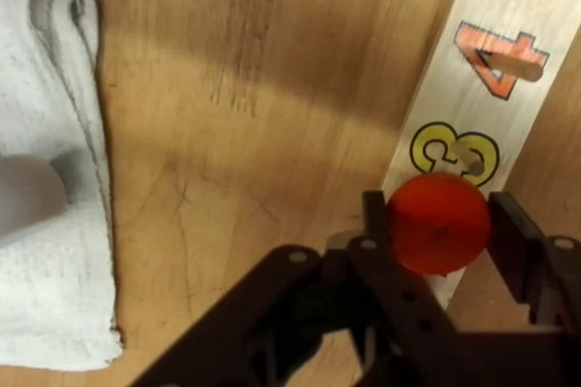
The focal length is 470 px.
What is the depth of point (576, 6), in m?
0.203
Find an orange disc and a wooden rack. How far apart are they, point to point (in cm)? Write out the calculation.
Orange disc: pixel (439, 222), depth ≈ 15.9 cm
Wooden rack: pixel (454, 106), depth ≈ 21.5 cm
Offset across the image ≈ 4.8 cm
Depth offset = 21.5 - 15.9 = 5.6 cm
Total distance = √(offset across the image² + depth offset²) = √(4.8² + 5.6²) = 7.4 cm
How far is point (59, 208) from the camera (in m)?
0.198
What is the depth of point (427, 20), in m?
0.209
